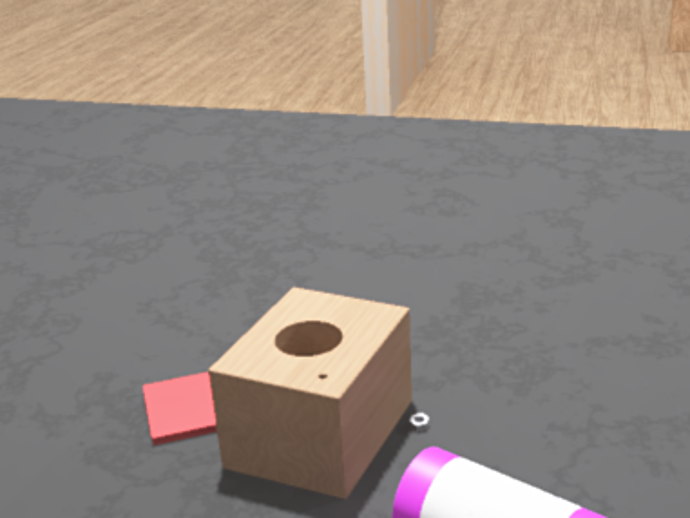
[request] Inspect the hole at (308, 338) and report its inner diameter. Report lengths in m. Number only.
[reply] 0.037
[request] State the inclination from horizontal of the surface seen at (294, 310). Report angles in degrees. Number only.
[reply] 0
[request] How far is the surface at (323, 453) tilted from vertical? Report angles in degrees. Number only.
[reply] 0
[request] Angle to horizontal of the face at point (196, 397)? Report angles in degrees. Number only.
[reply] 0
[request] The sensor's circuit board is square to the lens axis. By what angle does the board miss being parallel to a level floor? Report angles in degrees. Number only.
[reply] 63
